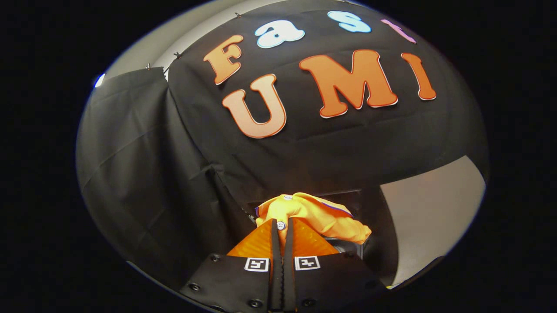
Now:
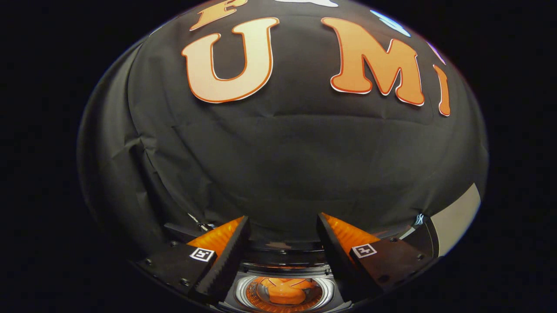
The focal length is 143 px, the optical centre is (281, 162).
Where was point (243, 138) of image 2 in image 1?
[282, 156]
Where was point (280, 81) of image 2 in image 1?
[292, 120]
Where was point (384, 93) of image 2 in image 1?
[358, 107]
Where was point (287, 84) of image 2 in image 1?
[297, 121]
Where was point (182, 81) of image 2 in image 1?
[232, 125]
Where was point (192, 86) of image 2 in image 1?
[241, 129]
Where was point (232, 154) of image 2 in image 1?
[277, 166]
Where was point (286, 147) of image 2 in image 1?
[309, 157]
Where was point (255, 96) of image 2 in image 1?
[281, 131]
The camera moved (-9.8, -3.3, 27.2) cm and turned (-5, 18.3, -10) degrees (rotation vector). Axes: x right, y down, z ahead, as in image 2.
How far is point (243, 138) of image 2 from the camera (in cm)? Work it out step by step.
Match in image 1: (282, 156)
Lens distortion: small
Without the rotation = (282, 156) rotated by (5, -18.3, 10) degrees = (237, 139)
Shift in x = 237 − 243 = -6 px, too small to triangulate
Depth ≈ 43.2 cm
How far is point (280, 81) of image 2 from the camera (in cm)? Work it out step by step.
Match in image 1: (292, 120)
Lens distortion: too large to triangulate
Depth ≈ 31.6 cm
